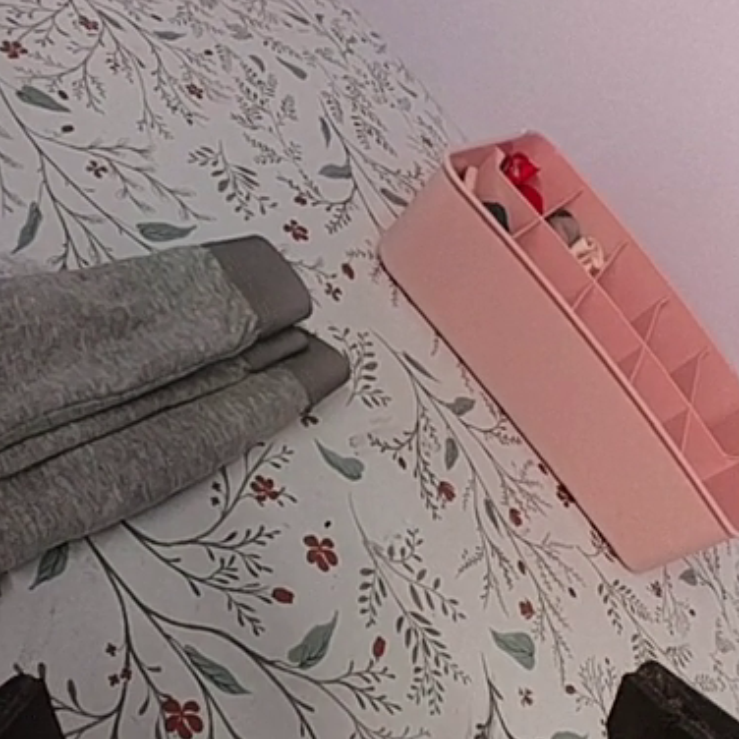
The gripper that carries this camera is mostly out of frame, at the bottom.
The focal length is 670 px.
the pink tray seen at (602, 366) fingertip range	12.1 inches
lateral correction for the grey cloth seen at (56, 346)	Left by 4.0 inches
the grey cloth seen at (56, 346) approach-axis distance ahead of gripper	6.0 inches
